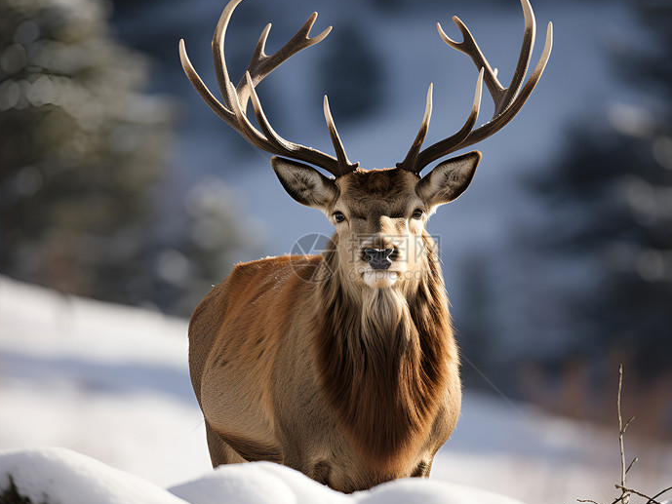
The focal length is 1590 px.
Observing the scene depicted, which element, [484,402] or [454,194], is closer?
[454,194]

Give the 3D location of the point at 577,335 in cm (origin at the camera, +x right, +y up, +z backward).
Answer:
(681, -236, -4450)

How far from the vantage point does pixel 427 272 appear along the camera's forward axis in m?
8.75

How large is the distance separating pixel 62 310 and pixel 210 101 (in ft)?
86.5

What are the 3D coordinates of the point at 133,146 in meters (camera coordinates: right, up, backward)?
(-6.20, 3.22, -48.61)

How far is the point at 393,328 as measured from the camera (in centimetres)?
842

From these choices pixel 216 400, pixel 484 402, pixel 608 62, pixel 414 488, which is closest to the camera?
pixel 414 488

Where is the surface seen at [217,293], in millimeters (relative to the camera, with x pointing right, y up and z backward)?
(-866, -306, -11564)

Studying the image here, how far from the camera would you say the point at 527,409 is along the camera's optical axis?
3728 centimetres

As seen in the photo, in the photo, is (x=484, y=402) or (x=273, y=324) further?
(x=484, y=402)

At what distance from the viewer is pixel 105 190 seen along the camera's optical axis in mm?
46800

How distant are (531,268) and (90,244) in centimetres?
1963

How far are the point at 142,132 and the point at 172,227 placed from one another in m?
11.3

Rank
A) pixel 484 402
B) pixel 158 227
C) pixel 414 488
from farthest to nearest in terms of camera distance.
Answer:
pixel 158 227 → pixel 484 402 → pixel 414 488

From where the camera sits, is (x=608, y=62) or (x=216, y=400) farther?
(x=608, y=62)

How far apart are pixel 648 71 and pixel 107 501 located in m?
38.4

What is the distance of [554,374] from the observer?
159ft

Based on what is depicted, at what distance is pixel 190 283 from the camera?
179 feet

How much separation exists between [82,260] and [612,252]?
16.3 metres

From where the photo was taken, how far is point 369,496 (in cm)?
436

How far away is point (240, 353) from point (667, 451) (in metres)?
22.4

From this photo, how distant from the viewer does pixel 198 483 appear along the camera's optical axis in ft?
14.8

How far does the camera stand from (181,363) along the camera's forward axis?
32086mm
